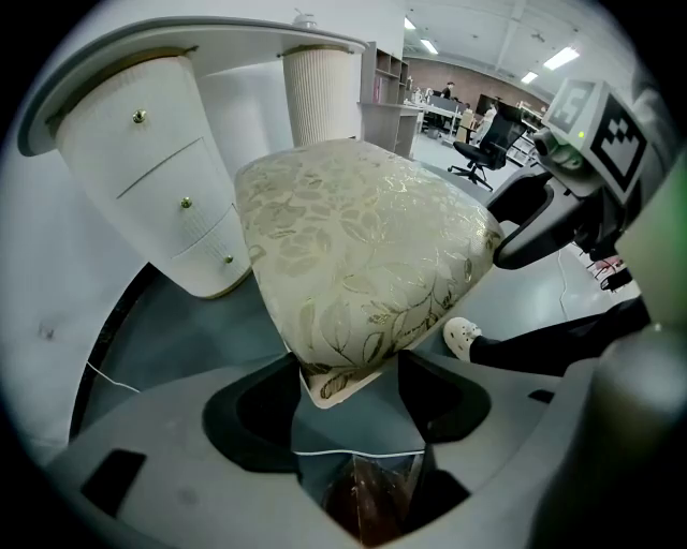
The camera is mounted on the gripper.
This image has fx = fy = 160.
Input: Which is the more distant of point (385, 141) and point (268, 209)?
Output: point (385, 141)
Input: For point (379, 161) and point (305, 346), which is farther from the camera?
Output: point (379, 161)
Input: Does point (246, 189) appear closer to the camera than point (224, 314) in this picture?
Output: yep
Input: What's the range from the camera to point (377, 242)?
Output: 10.1 cm
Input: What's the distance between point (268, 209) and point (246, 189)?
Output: 4.8 cm
